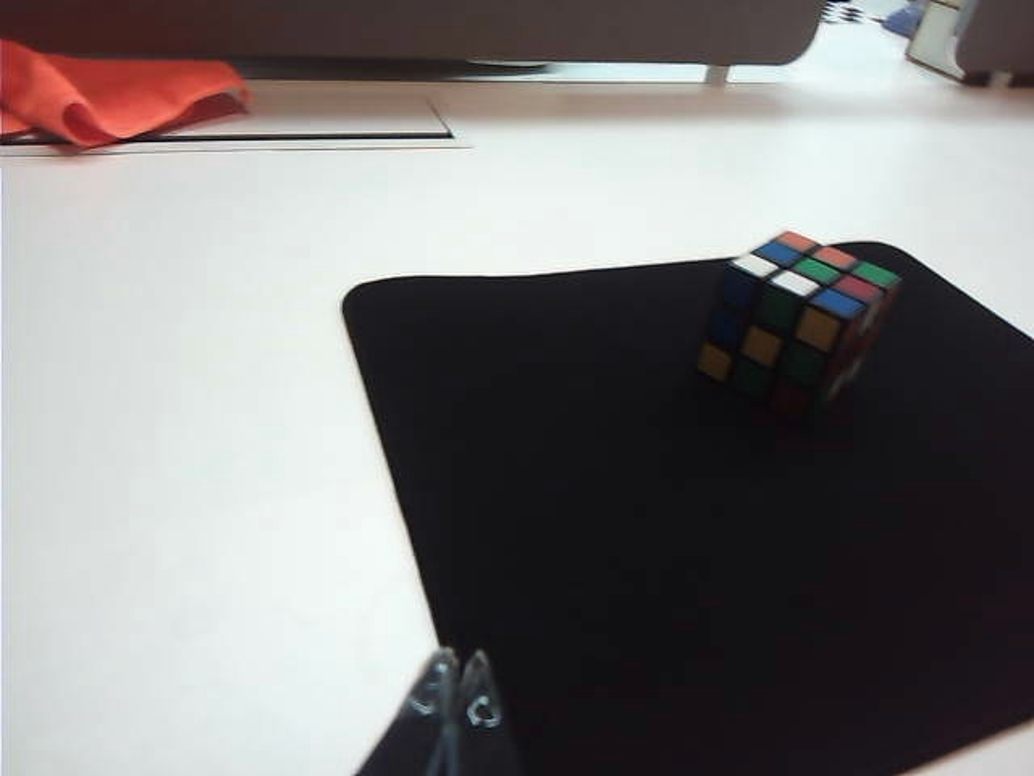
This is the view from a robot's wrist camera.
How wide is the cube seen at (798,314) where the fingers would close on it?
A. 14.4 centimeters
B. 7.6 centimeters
B
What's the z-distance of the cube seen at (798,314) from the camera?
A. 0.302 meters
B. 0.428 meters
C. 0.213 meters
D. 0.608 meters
A
